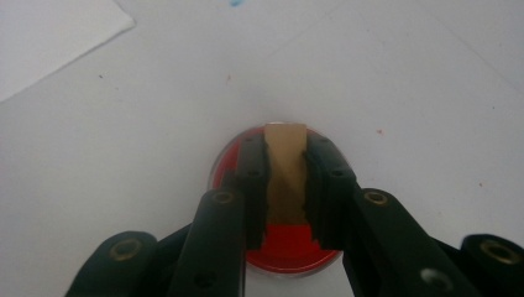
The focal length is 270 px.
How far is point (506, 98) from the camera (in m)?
0.195
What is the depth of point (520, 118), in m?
0.192
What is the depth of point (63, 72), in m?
0.153
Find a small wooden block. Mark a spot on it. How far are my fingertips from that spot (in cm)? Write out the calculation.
Where the fingertips would meet: pixel (282, 164), depth ~ 11.2 cm
Small wooden block: pixel (284, 134), depth ~ 9.7 cm
Ahead = object depth - fingertip depth = 9.7 - 11.2 = -1.5 cm
Right of the fingertips ~ 0.0 cm
Down from the fingertips ~ -1.2 cm
Total distance = sqrt(ahead**2 + right**2 + down**2) = sqrt((-1.5)**2 + 0.0**2 + (-1.2)**2) = 1.9 cm
